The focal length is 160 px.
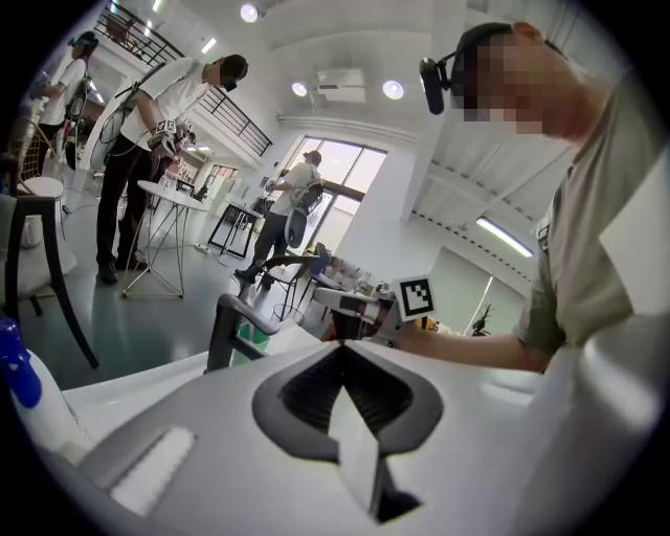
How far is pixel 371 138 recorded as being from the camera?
4.21 meters

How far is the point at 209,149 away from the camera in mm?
4198

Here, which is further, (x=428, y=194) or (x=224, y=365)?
(x=428, y=194)

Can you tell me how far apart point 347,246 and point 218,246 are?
2.95 metres

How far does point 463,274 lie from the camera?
3.49 metres

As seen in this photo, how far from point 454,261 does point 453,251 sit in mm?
249

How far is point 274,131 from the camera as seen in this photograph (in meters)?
4.85

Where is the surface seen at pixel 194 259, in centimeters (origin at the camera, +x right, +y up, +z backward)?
(-160.3, 9.0, -141.0)

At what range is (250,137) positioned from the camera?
13.929 feet

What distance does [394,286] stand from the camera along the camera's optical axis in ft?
0.74

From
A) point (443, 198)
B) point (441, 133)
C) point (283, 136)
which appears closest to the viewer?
point (441, 133)

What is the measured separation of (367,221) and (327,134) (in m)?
3.68

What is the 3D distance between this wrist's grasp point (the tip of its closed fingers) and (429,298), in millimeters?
174

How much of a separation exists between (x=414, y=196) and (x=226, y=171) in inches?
301.51

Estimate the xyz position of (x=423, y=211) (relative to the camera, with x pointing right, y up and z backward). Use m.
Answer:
(2.068, 1.341, -3.471)

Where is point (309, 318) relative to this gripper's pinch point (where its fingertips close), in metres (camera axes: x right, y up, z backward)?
(-0.352, -0.565, -1.715)

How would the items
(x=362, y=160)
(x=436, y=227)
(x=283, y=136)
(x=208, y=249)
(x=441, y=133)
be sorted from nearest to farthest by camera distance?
1. (x=441, y=133)
2. (x=208, y=249)
3. (x=436, y=227)
4. (x=362, y=160)
5. (x=283, y=136)

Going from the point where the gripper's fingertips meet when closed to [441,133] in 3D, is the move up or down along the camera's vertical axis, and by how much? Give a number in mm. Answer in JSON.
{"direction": "up", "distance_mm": 1614}

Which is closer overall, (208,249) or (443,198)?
(208,249)

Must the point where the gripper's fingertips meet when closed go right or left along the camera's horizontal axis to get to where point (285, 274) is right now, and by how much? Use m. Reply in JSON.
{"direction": "left", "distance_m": 0.522}

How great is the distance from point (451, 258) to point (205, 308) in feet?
15.56

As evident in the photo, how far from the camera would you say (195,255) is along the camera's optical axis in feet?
4.87

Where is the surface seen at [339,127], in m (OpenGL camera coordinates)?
(0.051, 4.761, -4.356)

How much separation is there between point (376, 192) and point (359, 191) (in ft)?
1.82

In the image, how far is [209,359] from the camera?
20.6cm

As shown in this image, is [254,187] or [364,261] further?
[254,187]

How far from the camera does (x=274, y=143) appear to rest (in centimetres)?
502.6
